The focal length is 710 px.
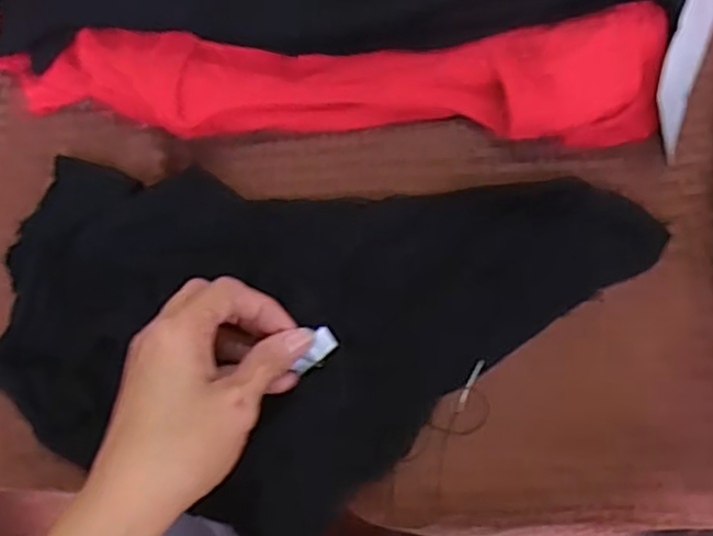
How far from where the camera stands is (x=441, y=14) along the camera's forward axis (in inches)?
18.86

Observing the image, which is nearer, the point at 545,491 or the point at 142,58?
the point at 545,491

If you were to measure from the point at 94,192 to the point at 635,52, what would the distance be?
1.192ft

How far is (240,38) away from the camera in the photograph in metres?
0.492

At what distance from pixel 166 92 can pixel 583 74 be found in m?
0.274

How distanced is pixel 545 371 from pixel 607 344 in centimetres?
4.3

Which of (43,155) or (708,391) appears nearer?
(708,391)

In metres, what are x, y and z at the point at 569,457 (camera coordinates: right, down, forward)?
(0.125, 0.111, 0.416)

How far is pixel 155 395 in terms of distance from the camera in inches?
12.44

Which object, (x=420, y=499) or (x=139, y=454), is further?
(x=420, y=499)

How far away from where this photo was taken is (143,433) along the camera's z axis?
1.017 ft

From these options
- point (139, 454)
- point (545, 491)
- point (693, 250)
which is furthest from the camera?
point (693, 250)

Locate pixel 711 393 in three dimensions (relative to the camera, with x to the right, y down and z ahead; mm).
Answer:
(213, 76, 428)

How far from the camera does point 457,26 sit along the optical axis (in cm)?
48.3

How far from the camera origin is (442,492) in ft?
1.354

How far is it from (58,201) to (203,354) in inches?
7.75

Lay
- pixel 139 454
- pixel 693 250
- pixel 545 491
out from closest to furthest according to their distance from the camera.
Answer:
pixel 139 454 → pixel 545 491 → pixel 693 250

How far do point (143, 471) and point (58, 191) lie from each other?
243 mm

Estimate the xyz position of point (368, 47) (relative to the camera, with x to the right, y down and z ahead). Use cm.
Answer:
(0.8, -15.4, 49.8)

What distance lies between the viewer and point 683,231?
18.53 inches

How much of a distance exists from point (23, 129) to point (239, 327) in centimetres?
25.1

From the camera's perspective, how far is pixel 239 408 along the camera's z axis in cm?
33.0

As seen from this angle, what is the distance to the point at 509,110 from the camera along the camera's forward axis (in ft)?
1.546
